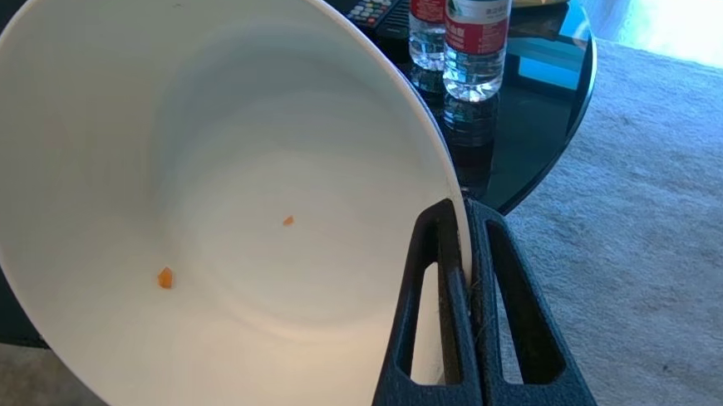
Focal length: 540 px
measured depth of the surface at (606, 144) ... 1165 mm
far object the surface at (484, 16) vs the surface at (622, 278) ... the surface at (622, 278)
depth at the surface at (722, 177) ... 1060 mm
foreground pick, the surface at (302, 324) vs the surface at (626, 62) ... the surface at (302, 324)
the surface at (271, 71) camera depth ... 147 mm
